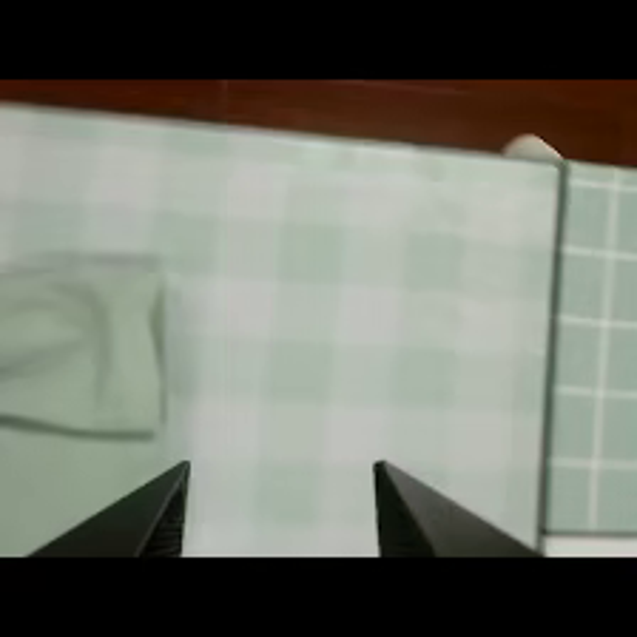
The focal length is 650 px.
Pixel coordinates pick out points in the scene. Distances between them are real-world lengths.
- distance pixel (464,325) to pixel (180,527): 30.1 cm
- depth to pixel (44,536): 36.7 cm
- pixel (450,442) depth value: 42.1 cm
- range delta pixel (243,143) minus pixel (180,527): 24.2 cm
- pixel (464,325) z distance from camera: 43.3 cm
- distance pixel (137,322) to pixel (243,143): 13.9 cm
- depth of pixel (81,251): 39.0 cm
- pixel (44,536) / pixel (81,251) distance: 16.6 cm
